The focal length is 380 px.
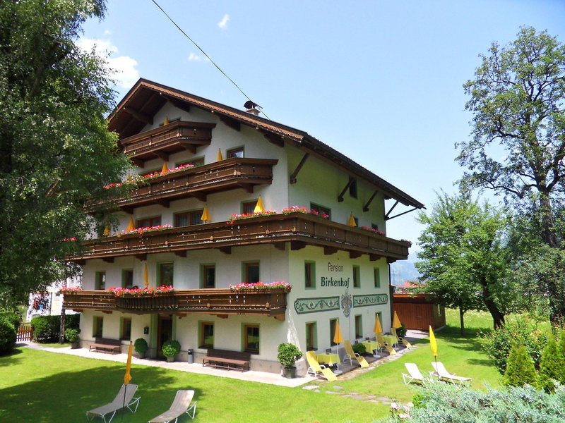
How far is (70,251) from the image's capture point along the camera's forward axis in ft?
41.8

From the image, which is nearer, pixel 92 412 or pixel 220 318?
pixel 92 412

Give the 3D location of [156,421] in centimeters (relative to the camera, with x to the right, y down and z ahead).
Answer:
(-339, 567, 1033)

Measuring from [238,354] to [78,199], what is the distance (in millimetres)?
9568

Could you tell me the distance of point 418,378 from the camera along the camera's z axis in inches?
574

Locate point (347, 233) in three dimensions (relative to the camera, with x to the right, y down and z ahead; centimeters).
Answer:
(329, 112, 1936)

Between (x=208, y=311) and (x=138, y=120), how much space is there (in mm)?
13355

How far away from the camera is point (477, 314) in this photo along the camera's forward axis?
119 feet

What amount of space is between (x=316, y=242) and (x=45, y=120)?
10869mm

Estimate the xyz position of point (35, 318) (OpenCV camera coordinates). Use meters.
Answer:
(-17.16, 7.44, 26.70)

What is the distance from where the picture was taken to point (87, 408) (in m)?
12.4

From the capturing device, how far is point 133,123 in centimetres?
2416

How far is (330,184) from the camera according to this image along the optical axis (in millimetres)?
21250

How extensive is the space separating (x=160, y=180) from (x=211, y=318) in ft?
25.5

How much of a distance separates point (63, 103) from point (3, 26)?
2.72 m

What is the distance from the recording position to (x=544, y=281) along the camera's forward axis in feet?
59.5

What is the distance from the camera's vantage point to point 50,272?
12969 millimetres

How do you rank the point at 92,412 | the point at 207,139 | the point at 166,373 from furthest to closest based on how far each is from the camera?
the point at 207,139 > the point at 166,373 > the point at 92,412

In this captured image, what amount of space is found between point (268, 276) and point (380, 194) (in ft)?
43.3

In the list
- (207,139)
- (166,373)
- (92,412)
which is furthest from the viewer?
(207,139)

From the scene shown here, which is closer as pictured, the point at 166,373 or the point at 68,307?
the point at 166,373

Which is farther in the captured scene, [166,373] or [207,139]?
[207,139]

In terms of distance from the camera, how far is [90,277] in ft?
82.0
